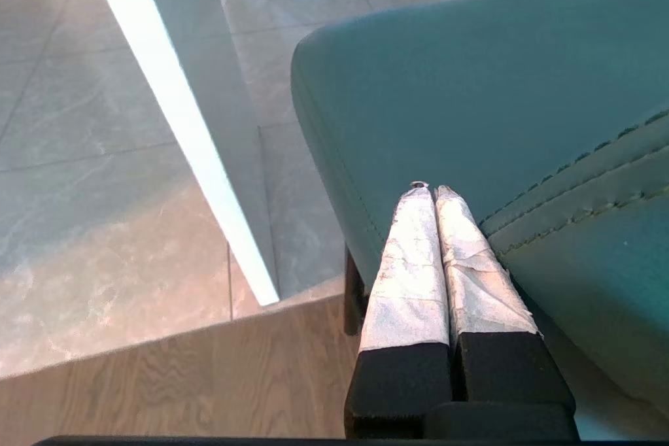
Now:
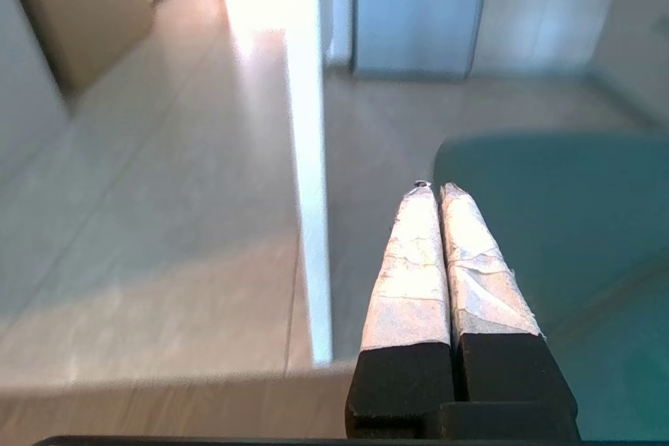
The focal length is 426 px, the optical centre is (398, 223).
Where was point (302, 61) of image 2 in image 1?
out of view
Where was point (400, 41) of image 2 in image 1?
out of view
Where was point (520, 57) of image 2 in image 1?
out of view
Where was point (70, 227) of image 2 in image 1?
out of view
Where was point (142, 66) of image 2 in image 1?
out of view
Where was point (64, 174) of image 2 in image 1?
out of view
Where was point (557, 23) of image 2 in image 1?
out of view
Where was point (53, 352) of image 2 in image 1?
out of view
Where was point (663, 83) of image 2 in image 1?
out of view
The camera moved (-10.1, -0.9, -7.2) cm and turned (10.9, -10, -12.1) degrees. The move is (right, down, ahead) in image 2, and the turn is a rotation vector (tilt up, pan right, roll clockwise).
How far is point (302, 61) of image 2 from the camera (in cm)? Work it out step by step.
Match in image 1: out of view, so can't triangulate
Depth by eye ≈ 49.9 cm
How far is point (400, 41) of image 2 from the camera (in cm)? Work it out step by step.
Match in image 1: out of view, so can't triangulate
Depth by eye ≈ 217.5 cm
